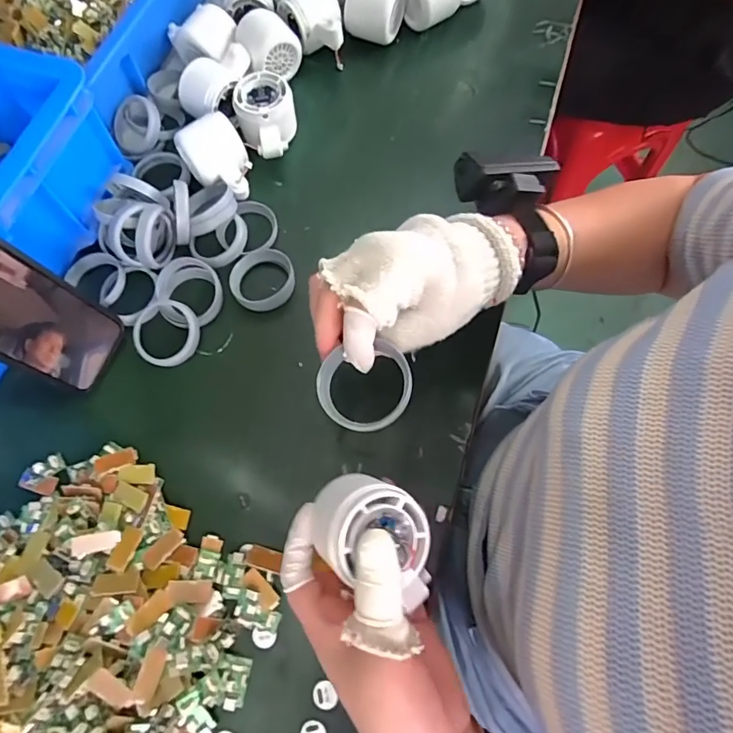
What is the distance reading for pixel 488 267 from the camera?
1.024 ft

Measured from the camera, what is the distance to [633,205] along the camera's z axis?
0.38m

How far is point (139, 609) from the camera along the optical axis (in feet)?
1.11

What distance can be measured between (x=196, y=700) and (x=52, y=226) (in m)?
0.41

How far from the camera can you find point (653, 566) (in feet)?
0.77

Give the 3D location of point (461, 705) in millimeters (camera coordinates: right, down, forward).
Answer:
(51, 189, 280)

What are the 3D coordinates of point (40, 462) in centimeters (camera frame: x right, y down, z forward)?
(-27.6, 8.1, 38.6)

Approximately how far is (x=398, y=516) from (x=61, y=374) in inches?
11.93

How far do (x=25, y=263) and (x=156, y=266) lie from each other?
11.0 cm

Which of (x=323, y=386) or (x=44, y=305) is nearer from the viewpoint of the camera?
(x=323, y=386)

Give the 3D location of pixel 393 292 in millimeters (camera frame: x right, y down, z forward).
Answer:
(15, -44, 282)

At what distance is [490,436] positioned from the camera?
1.670 ft

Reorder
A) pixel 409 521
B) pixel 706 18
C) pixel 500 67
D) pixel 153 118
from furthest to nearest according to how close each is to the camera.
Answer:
pixel 706 18 > pixel 500 67 > pixel 153 118 > pixel 409 521

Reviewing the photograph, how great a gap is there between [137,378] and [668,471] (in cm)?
39.0

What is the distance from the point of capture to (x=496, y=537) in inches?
14.89

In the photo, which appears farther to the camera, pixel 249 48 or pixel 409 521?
pixel 249 48

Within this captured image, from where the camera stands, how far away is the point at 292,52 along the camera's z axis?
49.5cm

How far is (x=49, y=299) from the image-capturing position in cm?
36.0

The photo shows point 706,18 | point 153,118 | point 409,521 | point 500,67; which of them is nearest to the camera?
point 409,521

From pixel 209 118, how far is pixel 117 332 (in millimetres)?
224

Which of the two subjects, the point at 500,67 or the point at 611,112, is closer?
the point at 500,67

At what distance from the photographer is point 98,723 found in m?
0.31

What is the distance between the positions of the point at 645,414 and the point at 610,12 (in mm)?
750
